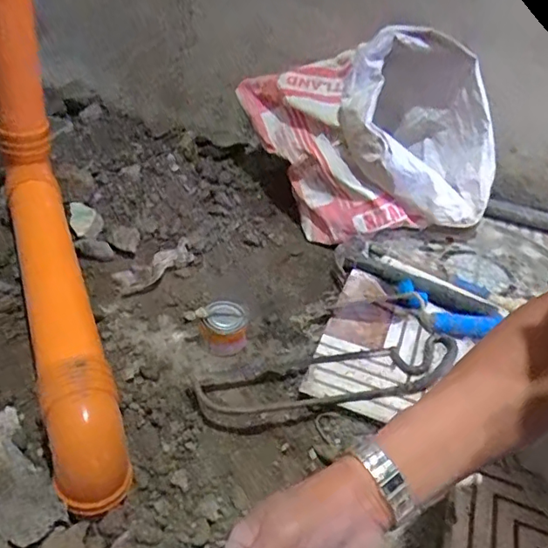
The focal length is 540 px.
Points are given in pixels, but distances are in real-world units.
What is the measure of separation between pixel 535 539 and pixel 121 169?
923mm

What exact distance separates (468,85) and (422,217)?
25.6cm

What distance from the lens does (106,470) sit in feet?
2.072

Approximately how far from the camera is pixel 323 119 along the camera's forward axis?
40.58 inches

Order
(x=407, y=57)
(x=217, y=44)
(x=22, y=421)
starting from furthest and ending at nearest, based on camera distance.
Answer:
(x=217, y=44)
(x=407, y=57)
(x=22, y=421)

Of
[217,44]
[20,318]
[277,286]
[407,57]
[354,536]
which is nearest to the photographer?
[354,536]

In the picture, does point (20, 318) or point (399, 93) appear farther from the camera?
point (399, 93)

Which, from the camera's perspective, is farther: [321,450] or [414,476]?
[321,450]

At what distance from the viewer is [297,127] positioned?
1.049 m

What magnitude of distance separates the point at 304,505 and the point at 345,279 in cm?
59.0

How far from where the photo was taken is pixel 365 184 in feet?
3.247

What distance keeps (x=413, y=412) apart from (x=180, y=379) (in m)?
0.407

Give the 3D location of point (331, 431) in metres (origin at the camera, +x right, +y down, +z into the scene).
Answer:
(0.076, 0.209, 0.715)

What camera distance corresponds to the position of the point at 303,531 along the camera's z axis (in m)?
0.346

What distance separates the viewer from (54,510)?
58.4 centimetres

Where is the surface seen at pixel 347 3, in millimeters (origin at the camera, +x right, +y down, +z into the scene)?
(184, -675, 1356)

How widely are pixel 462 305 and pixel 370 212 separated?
24.6 cm

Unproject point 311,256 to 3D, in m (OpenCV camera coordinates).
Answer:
(0.069, -0.033, 1.006)

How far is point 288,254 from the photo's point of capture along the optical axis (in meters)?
1.012

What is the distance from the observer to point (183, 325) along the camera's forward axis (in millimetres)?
837

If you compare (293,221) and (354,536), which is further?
(293,221)

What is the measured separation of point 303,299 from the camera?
2.940 feet

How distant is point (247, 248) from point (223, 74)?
0.489 meters
